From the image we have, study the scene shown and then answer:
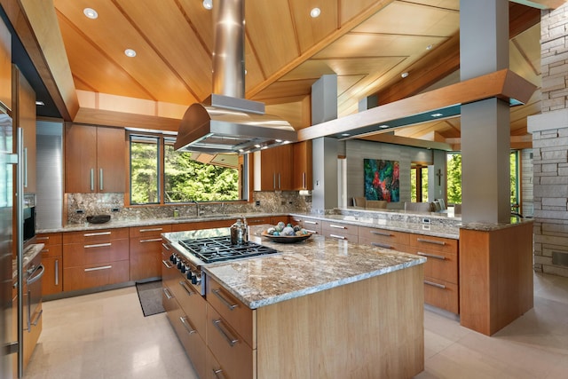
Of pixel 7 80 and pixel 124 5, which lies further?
pixel 124 5

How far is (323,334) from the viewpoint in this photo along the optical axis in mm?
1438

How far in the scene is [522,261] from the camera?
2943 mm

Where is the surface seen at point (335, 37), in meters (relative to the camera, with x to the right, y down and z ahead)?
(0.65, -1.90, 3.48)

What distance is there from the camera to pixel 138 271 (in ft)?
13.1

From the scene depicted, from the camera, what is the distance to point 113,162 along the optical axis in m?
4.16

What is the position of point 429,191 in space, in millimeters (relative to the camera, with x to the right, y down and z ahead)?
(5079, 62, 9695)

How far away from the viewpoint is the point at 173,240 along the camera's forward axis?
258 centimetres

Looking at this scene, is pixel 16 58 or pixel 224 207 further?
pixel 224 207

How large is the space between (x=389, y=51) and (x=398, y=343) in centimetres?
433

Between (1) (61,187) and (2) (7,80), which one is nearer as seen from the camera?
(2) (7,80)

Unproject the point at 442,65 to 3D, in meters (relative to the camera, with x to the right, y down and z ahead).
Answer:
(3.24, -2.54, 5.70)

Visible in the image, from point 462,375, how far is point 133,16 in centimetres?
454

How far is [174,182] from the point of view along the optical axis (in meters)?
4.95

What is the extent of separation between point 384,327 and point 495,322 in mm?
1698

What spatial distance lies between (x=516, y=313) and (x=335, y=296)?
2662 millimetres

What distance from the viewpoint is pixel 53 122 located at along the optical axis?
146 inches

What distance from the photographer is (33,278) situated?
210 centimetres

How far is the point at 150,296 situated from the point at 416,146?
818 centimetres

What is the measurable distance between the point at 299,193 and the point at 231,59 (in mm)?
3424

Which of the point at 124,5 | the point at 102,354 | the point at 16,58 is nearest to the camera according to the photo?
the point at 16,58

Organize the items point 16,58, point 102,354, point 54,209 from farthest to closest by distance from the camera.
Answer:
point 54,209 > point 102,354 > point 16,58

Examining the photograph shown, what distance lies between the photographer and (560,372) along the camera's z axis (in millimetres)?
2061
